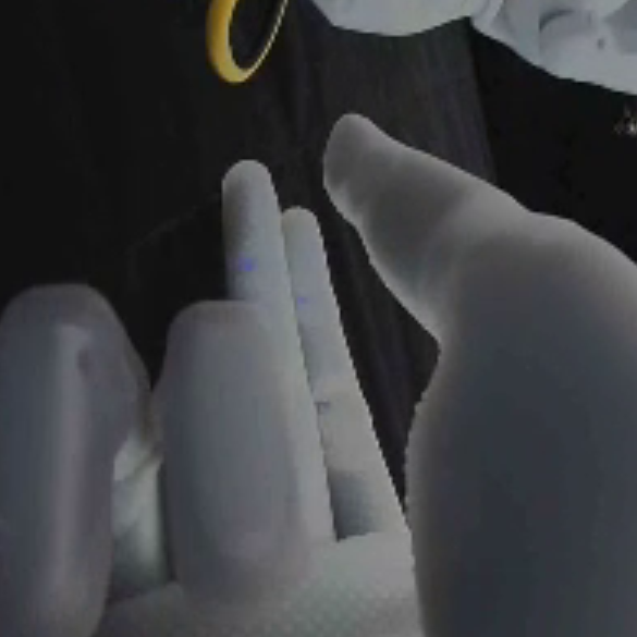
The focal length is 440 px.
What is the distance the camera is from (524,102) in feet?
7.804

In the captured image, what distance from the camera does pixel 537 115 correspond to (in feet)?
7.763

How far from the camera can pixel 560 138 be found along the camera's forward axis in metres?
2.338

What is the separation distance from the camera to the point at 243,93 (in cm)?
72.3

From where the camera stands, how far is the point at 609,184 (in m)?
2.258

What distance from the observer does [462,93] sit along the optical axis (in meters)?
2.056

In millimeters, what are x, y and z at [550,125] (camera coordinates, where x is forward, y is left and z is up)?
(2340, -1385, 968)

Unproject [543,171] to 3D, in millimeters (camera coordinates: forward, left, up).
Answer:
(2476, -1402, 763)

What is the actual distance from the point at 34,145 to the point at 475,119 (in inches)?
91.23

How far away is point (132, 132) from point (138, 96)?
0.045m

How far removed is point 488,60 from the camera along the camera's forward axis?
7.858 feet

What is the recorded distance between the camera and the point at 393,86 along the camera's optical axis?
1295 mm

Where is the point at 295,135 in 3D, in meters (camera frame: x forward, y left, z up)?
(0.847, 0.051, 0.286)

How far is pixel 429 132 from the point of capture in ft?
5.111
